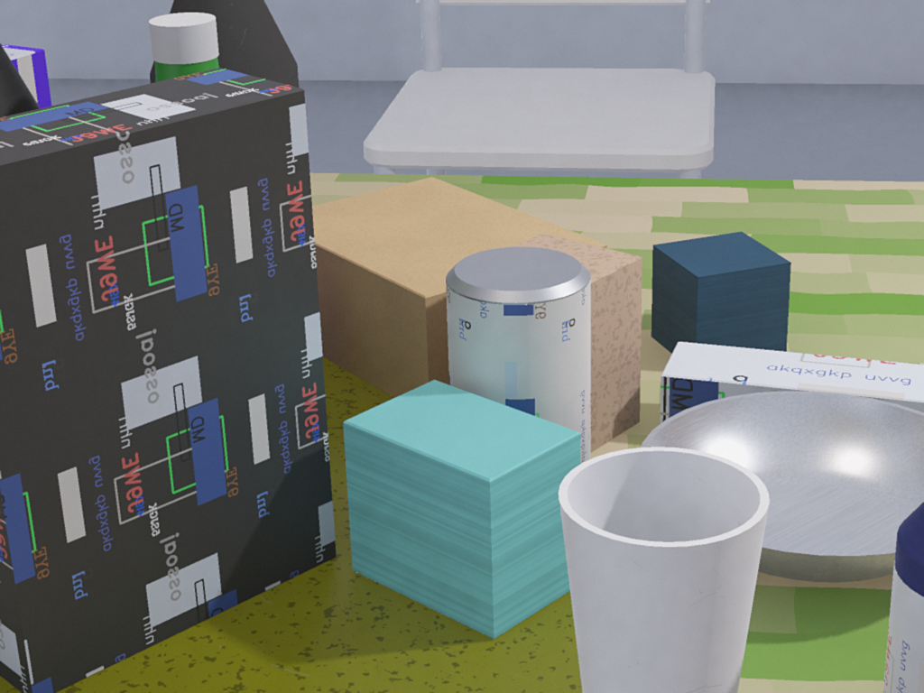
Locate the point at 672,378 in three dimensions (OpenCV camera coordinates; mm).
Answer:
(108, 16, 842)

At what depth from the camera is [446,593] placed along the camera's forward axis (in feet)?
2.302

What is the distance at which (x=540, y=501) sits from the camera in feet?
2.259

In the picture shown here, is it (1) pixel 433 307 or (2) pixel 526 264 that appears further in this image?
(1) pixel 433 307

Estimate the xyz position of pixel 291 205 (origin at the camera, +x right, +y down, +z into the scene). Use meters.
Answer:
(-0.070, -0.058, 0.681)

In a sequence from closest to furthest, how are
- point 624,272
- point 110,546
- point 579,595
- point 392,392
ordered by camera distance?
point 579,595
point 110,546
point 624,272
point 392,392

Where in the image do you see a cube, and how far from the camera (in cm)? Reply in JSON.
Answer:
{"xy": [720, 293], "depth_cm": 92.1}

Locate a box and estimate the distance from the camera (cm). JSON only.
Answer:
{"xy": [459, 504], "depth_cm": 67.7}

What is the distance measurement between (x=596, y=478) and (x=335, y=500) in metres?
0.236

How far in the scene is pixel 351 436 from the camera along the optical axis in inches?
28.09

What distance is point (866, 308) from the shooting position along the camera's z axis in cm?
101.7

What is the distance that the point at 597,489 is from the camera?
23.73 inches

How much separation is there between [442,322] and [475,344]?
0.450 feet

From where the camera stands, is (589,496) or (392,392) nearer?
(589,496)

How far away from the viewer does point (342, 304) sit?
93.4 cm

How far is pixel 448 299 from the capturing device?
74.8 centimetres

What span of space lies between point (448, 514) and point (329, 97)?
11.516ft

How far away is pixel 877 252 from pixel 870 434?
33.1cm

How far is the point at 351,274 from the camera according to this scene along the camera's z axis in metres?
0.917
